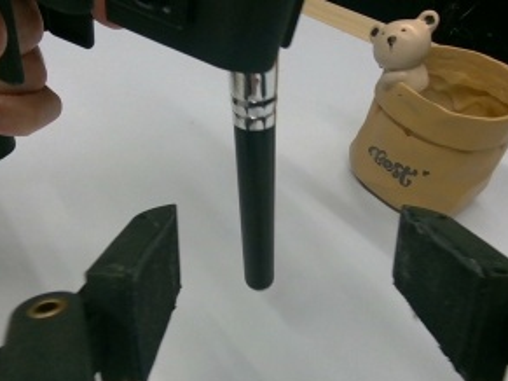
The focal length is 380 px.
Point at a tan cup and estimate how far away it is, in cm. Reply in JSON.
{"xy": [435, 135], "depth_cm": 18.7}
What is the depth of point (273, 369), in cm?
17.1
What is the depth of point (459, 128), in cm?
17.9
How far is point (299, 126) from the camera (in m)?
0.300
